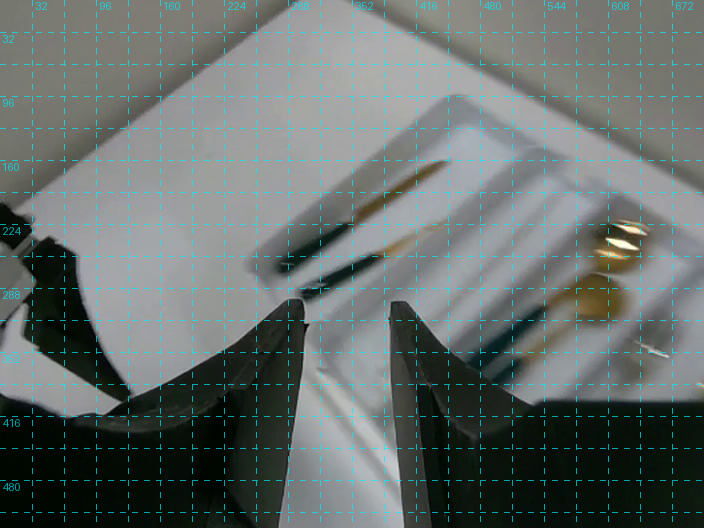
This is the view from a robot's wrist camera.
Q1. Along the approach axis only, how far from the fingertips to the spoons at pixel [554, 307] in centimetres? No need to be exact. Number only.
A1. 15

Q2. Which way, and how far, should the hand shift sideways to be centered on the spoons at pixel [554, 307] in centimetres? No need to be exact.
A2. right: 15

